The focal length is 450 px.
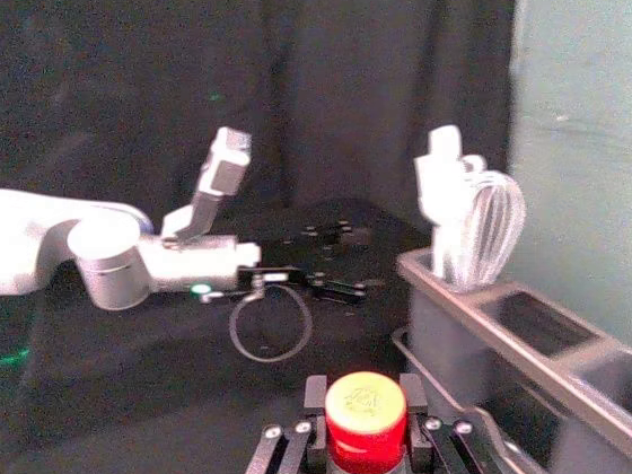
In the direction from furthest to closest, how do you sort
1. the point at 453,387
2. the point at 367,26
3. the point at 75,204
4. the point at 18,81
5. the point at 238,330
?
1. the point at 367,26
2. the point at 18,81
3. the point at 238,330
4. the point at 75,204
5. the point at 453,387

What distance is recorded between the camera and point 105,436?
41.2 cm

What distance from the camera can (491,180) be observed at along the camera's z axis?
0.973 feet

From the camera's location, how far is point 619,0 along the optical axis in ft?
2.208

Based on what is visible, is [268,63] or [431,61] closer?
[268,63]

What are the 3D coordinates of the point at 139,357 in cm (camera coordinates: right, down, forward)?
(-19.9, 13.6, 51.0)

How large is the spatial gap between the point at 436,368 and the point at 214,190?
234 mm

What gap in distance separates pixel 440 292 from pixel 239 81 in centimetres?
61.4

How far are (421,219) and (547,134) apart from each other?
0.320 metres

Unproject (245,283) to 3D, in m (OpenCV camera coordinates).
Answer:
(-0.071, 0.047, 0.453)

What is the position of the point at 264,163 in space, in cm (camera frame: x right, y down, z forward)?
(-9.9, -14.5, 87.0)

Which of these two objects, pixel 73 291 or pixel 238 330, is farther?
pixel 73 291

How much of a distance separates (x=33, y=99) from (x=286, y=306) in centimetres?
53.5

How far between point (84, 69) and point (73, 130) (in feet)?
0.338

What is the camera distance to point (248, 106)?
32.08 inches

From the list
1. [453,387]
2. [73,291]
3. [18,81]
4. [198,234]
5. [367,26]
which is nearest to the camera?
[453,387]

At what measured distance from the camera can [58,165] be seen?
77.5cm

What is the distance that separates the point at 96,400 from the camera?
0.454 metres

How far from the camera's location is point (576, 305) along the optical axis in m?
0.878

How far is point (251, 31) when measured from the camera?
30.02 inches

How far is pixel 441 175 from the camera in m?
0.325

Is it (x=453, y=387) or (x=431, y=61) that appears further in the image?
(x=431, y=61)

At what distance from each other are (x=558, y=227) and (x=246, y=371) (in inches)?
27.69
